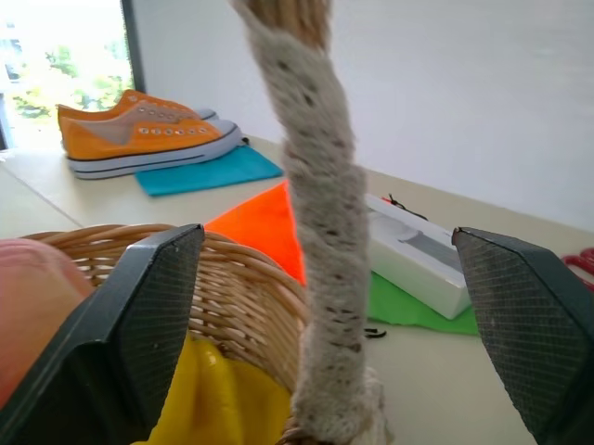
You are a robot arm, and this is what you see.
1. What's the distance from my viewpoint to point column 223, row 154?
Roughly 25 in.
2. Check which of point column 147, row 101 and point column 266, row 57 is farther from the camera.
Point column 147, row 101, it's more distant.
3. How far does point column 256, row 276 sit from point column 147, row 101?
About 22 in apart.
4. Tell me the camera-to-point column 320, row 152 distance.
I'd estimate 3 in.
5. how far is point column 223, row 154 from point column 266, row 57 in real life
About 23 in apart.
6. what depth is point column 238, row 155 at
Estimated at 26 in.
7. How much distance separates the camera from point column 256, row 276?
Depth: 7 in.
